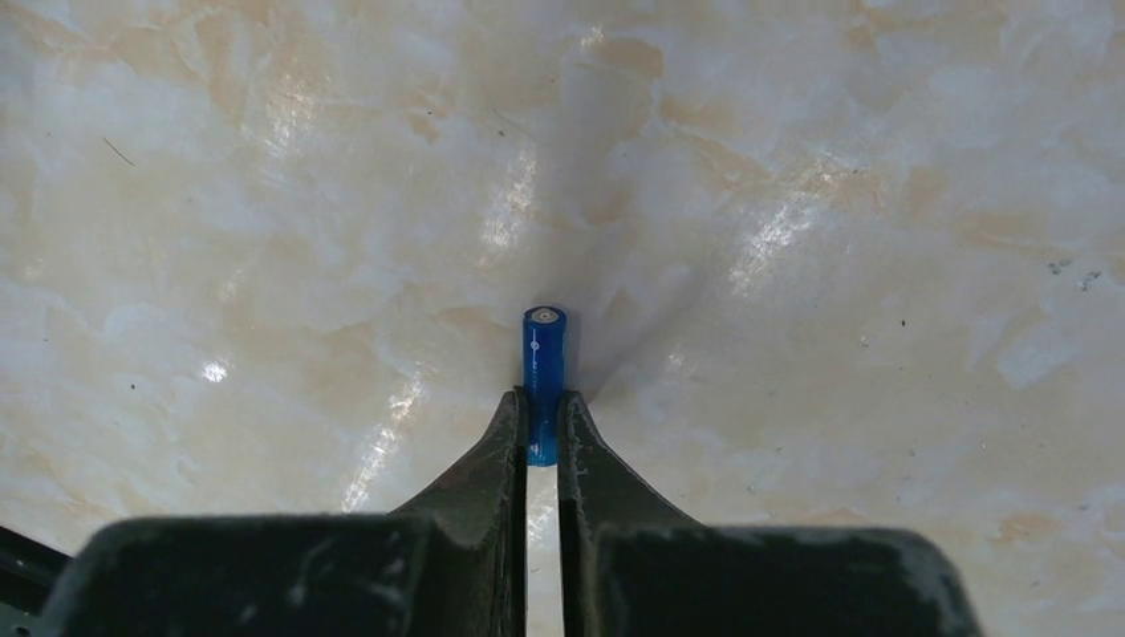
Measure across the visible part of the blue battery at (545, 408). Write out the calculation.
True size ≈ 3.7 cm
Edges: (545, 307), (545, 466)
Size in the image = 466 - 307 = 159 px
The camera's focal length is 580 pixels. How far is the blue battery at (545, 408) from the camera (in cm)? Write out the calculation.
Distance = focal length × true size / size in the image = 580 × 3.7 / 159 = 13.5 cm
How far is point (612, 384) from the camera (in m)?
0.147
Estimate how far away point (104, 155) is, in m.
0.134
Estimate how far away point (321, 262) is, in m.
0.140
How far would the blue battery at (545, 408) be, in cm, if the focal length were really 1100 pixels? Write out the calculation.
Distance = focal length × true size / size in the image = 1100 × 3.7 / 159 = 25.6 cm
